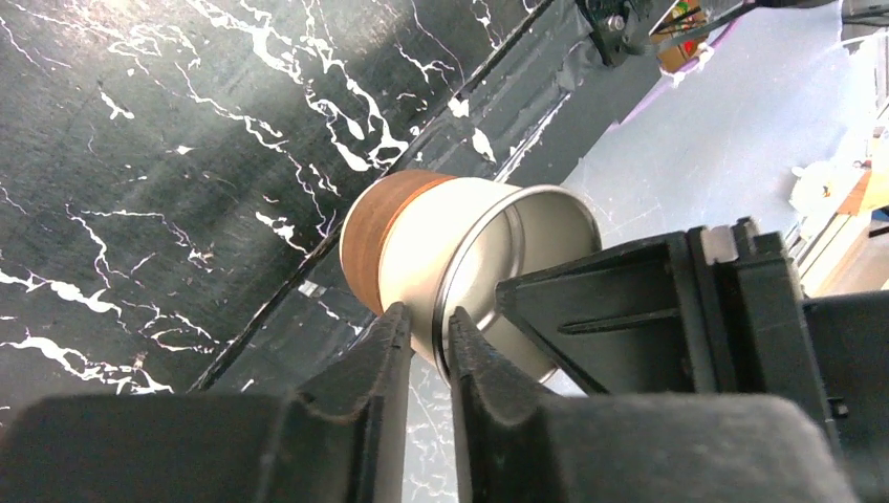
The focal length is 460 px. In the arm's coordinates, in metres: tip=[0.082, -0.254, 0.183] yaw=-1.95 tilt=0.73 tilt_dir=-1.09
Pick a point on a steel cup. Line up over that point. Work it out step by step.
Steel cup: pixel (440, 236)
Spot straight below the gripper: (394, 282)
Error right in the picture ≈ 0.011 m
Error up in the picture ≈ 0.021 m
Picture right, in the arm's axes = (cos(yaw), sin(yaw)) = (cos(-1.95), sin(-1.95)) = (-0.370, -0.929)
Picture up, in the arm's axes = (-sin(yaw), cos(yaw)) = (0.929, -0.370)
Move = error right * picture right + error up * picture up = 0.011 * (-0.370, -0.929) + 0.021 * (0.929, -0.370) = (0.015, -0.018) m
Goal = tip + move = (0.082, -0.254) + (0.015, -0.018) = (0.097, -0.272) m
Distance to move = sqrt(0.015^2 + (-0.018)^2) = 0.023 m
Already lined up (within 0.02 m)? 0.023 >= 0.02, so no
